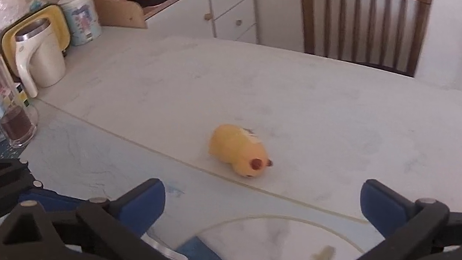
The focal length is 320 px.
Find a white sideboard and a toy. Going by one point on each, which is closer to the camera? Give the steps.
White sideboard: pixel (224, 4), depth ≈ 107.8 cm
Toy: pixel (239, 145), depth ≈ 35.8 cm
Comparison: 35.8 < 107.8
Closer to the camera: toy
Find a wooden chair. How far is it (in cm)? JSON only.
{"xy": [365, 17], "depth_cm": 106.3}
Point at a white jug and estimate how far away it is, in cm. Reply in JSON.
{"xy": [42, 60], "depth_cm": 54.1}
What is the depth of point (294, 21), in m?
1.253
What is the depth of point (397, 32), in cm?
104.0
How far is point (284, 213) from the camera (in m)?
0.335
